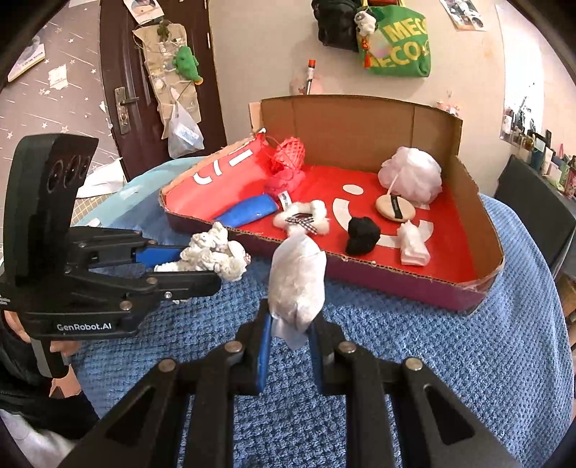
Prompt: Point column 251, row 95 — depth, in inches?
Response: 44.1 inches

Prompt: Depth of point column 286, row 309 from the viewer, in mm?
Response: 98 millimeters

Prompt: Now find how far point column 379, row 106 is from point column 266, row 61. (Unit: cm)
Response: 111.2 centimeters

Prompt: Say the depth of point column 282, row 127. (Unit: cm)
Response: 36.8 centimeters

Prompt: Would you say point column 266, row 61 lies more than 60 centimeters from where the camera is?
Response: yep

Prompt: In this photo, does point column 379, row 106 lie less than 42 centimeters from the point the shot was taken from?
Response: yep

